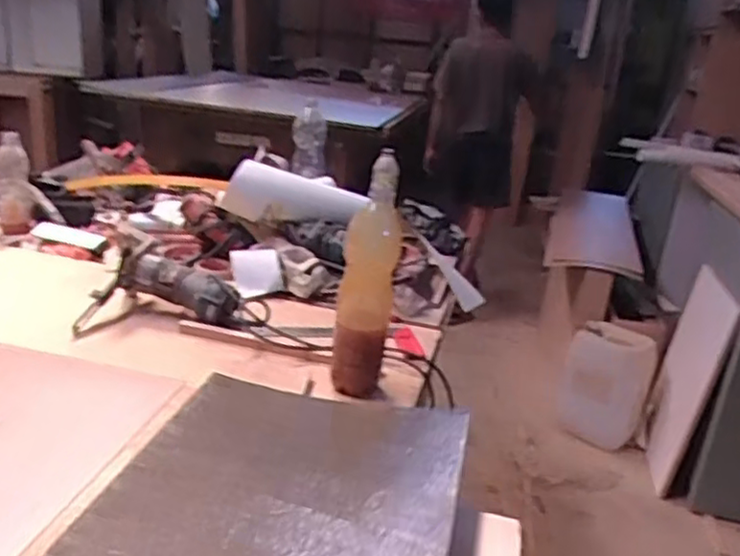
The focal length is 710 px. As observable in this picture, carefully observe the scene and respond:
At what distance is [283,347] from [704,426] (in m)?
1.862

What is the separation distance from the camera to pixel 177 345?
4.002ft

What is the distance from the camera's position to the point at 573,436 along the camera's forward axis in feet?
8.646

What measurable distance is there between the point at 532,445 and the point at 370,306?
1660mm

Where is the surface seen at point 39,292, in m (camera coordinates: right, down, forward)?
(-0.691, 0.031, 1.485)

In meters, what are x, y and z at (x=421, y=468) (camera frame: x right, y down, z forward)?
(0.056, 0.208, 0.776)

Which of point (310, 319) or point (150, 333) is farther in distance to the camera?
point (310, 319)

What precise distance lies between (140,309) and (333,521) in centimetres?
79.8

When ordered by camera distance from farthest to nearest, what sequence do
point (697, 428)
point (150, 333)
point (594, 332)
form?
point (594, 332), point (697, 428), point (150, 333)

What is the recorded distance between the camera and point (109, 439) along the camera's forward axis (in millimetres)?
804

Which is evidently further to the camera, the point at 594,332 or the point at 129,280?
the point at 594,332

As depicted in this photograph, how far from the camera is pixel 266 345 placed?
1.217 meters

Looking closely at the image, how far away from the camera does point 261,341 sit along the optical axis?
1223mm

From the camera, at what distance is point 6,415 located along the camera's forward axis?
810 millimetres

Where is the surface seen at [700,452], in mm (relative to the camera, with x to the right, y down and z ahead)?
(1136, 602, 2442)

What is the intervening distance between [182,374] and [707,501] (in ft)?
6.427

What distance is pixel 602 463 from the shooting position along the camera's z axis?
254.3 centimetres

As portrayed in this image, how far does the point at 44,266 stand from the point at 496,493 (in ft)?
4.809

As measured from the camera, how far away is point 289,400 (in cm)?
91.3

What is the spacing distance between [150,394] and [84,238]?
0.872 m

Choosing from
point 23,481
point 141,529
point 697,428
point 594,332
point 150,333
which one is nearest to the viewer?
point 141,529

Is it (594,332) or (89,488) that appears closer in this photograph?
(89,488)

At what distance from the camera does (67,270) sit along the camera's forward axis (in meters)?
1.506
